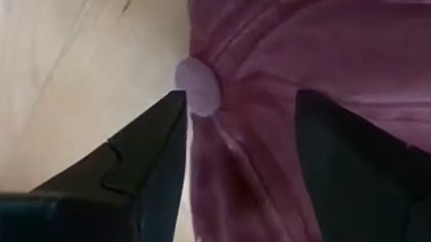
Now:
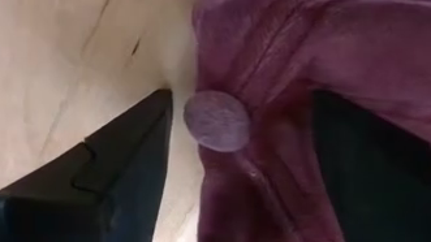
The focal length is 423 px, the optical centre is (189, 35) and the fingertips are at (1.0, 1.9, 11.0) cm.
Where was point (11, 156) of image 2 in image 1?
[17, 90]
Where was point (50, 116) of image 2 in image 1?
[52, 58]
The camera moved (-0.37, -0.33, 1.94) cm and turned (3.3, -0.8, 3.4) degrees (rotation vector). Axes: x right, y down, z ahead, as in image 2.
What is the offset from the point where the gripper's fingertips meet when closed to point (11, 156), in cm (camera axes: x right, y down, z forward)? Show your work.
Match in image 1: (17, 90)
Lens distortion: small
Without the rotation = (17, 90) rotated by (-3.3, 0.8, -3.4) degrees = (26, 125)
Disparity in y = 125 - 156 = -31 px
Pixels from centre = 125 - 35 = 90 px
Depth = (focal length * move down - pixels from centre * move ahead) / disparity = (423 * (-0.33) - 90 * 1.94) / (-31) = (-139.59 - 174.6) / (-31) = -314.19 / (-31) = 10.1 cm
Right of the camera = (x - centre x) * depth / focal length = (11 - 189) * 10.1 / 423 = -4.3 cm
Down from the camera = (y - centre y) * depth / focal length = (156 - 35) * 10.1 / 423 = 2.9 cm
Offset = (right, down, depth) - fingertips = (-4.3, 2.9, 10.1) - (1.0, 1.9, 11.0) = (-5.3, 1.0, -0.9) cm
Between the fingers? no
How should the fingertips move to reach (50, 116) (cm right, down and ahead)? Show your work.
Match in image 1: (52, 58)
Lens distortion: small
Without the rotation = (52, 58) rotated by (-3.3, 0.8, -3.4) degrees = (60, 90)
Disparity in y = 90 - 116 = -26 px
Pixels from centre = 90 - 35 = 55 px
Depth = (focal length * move down - pixels from centre * move ahead) / disparity = (423 * (-0.33) - 55 * 1.94) / (-26) = (-139.59 - 106.7) / (-26) = -246.29 / (-26) = 9.5 cm
Right of the camera = (x - centre x) * depth / focal length = (50 - 189) * 9.5 / 423 = -3.1 cm
Down from the camera = (y - centre y) * depth / focal length = (116 - 35) * 9.5 / 423 = 1.8 cm
Offset = (right, down, depth) - fingertips = (-3.1, 1.8, 9.5) - (1.0, 1.9, 11.0) = (-4.1, -0.1, -1.5) cm
Between the fingers? maybe
